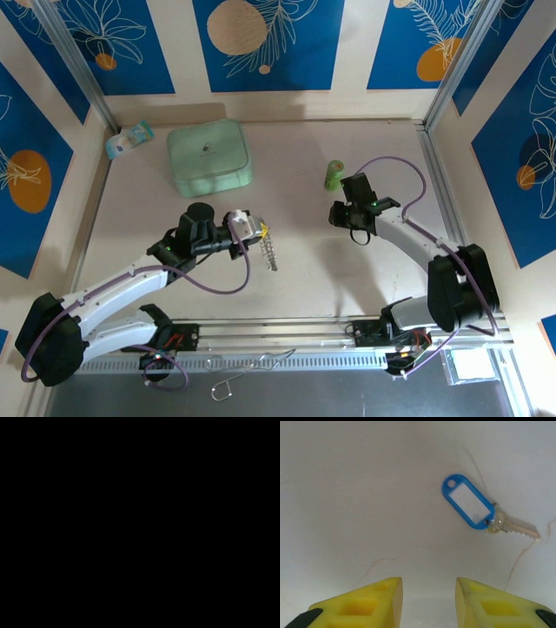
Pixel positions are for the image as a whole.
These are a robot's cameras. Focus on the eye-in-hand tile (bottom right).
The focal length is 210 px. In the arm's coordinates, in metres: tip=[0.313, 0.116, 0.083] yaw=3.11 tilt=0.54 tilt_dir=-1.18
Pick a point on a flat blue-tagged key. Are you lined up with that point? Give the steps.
Flat blue-tagged key: at (470, 505)
Spot straight below the gripper: (450, 558)
Gap right in the image ≈ 0.016 m
Gap up in the image ≈ 0.042 m
Image right, in the arm's axes = (cos(yaw), sin(yaw)) = (cos(3.11), sin(3.11)) = (-1.000, 0.032)
Image up, in the arm's axes = (-sin(yaw), cos(yaw)) = (-0.032, -1.000)
Move = gap right × image right + gap up × image up = 0.016 × (-1.000, 0.032) + 0.042 × (-0.032, -1.000) = (-0.017, -0.041) m
Target = tip + move = (0.313, 0.116) + (-0.017, -0.041) = (0.296, 0.075) m
Distance to move = √((-0.017)² + (-0.041)²) = 0.044 m
Lined up (within 0.02 m)? 0.044 ≥ 0.02, so no
